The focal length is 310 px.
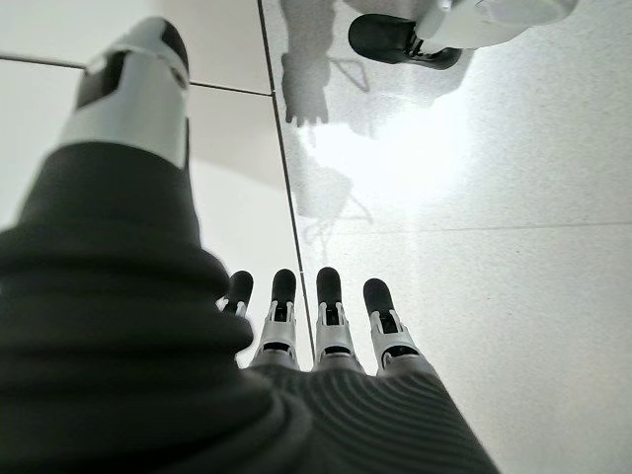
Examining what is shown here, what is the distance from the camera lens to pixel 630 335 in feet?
2.026

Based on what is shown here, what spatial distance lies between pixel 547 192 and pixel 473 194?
119 mm

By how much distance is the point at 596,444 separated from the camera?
2.270 ft

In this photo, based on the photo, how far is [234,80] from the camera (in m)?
0.396

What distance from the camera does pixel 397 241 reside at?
2.067 ft

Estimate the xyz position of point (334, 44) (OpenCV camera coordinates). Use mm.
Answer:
(68, -308, 552)

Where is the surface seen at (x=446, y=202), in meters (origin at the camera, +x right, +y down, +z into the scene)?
(0.289, -0.032, 0.596)

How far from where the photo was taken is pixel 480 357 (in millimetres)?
671

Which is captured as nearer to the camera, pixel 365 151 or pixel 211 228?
pixel 211 228

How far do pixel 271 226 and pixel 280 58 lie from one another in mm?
311

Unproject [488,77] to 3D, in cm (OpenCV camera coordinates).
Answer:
(32.1, -23.7, 52.7)

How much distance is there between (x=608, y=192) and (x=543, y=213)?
10.1 cm

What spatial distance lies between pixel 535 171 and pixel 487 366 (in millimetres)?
415

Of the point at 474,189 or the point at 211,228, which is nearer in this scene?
the point at 211,228

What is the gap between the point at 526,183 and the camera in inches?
22.26

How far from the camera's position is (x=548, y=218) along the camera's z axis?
57.8cm

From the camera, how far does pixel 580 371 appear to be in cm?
65.3

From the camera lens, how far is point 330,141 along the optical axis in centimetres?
59.7

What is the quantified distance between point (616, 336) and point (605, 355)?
4.8 cm

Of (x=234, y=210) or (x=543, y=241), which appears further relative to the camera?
(x=543, y=241)

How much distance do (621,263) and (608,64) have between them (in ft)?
1.141
